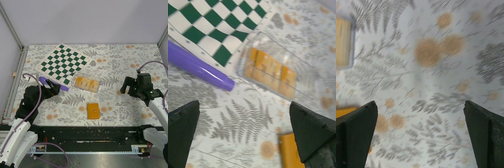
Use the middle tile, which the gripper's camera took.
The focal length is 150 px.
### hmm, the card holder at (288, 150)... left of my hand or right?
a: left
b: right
b

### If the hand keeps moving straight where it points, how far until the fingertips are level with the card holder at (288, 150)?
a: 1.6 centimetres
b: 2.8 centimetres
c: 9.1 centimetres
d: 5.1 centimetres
b

